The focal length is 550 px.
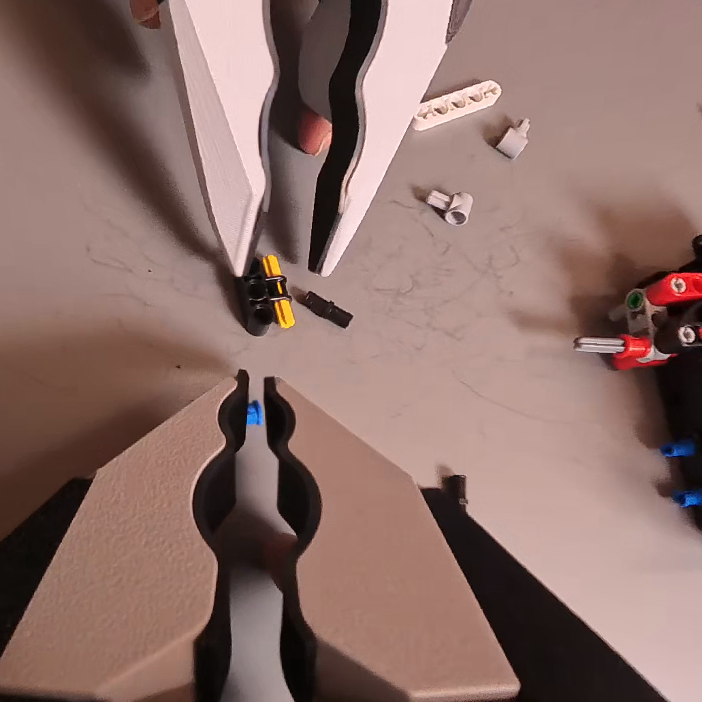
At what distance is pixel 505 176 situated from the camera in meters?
0.22

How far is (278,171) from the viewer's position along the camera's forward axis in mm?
192

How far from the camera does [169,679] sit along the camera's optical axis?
0.06 m

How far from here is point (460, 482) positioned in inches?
6.60

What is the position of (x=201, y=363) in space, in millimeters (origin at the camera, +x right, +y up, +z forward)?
(-46, -5, 159)

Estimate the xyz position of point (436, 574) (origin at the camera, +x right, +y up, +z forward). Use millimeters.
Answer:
(12, -33, 78)

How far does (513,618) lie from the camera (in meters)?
0.07

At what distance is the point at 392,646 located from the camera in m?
0.07

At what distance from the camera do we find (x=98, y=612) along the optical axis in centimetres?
6.3

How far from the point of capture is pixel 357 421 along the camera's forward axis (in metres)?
0.17

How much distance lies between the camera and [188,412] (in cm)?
11.0
